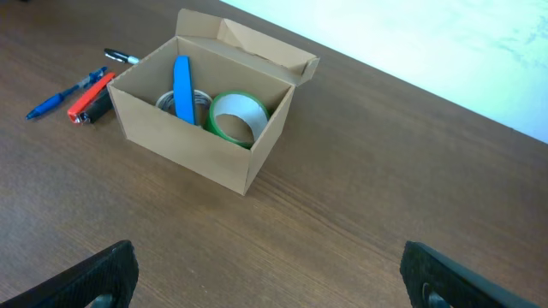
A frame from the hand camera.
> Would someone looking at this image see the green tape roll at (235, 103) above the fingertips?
Yes
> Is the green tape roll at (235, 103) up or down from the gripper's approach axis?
Down
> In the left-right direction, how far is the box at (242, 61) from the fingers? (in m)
0.045 meters to the left
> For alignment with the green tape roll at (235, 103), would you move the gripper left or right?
Left
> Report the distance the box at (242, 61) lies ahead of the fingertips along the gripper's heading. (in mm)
353 millimeters
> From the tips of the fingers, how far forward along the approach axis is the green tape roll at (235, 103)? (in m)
0.332 meters
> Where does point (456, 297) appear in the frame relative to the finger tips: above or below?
Below
